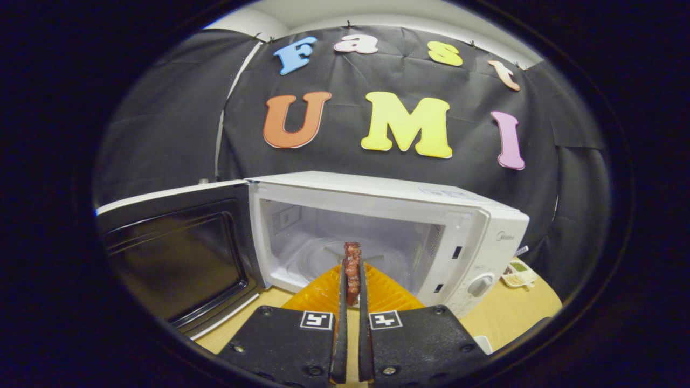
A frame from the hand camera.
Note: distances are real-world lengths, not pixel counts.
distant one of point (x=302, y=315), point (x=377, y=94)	Point (x=377, y=94)
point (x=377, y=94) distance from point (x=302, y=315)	75.7 centimetres
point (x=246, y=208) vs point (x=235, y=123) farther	Point (x=235, y=123)
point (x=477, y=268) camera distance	15.8 centimetres
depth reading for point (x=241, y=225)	23.8 centimetres
